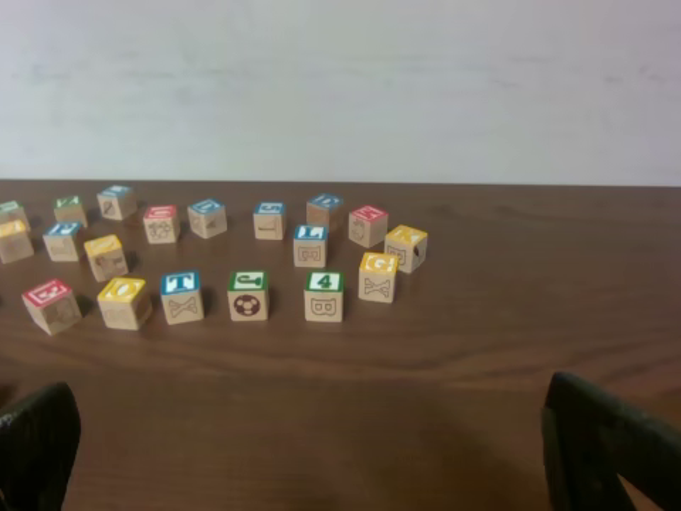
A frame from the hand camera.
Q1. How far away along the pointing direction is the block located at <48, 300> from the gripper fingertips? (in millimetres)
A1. About 237 mm

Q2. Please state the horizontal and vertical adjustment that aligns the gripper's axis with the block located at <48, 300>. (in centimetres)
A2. 19.9 cm to the left, 11.0 cm down

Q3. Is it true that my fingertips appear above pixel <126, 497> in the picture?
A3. Yes

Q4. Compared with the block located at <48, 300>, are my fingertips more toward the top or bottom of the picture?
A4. Bottom

